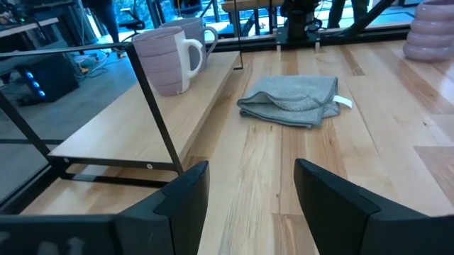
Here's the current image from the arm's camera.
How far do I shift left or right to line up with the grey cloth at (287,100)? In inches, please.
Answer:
right: 3 in
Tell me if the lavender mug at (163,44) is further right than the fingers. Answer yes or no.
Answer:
no
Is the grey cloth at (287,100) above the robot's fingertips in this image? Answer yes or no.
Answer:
yes
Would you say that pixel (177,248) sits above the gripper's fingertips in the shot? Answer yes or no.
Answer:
no
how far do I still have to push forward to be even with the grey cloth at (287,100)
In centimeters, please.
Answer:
29 cm
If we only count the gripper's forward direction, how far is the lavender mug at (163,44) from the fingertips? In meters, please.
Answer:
0.28 m
